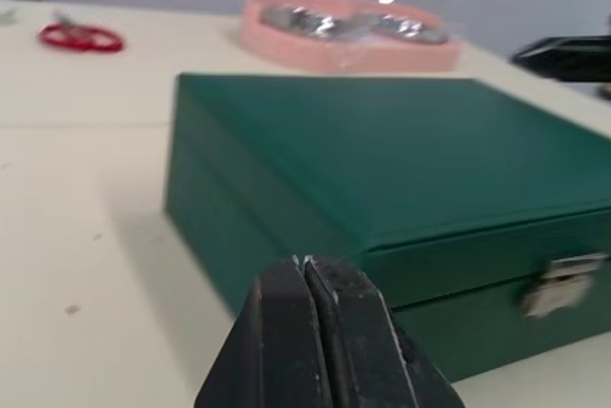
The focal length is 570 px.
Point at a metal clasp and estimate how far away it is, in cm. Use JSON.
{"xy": [563, 285], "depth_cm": 23.9}
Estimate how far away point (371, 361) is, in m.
0.065
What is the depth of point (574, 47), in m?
0.369
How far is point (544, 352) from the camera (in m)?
0.274
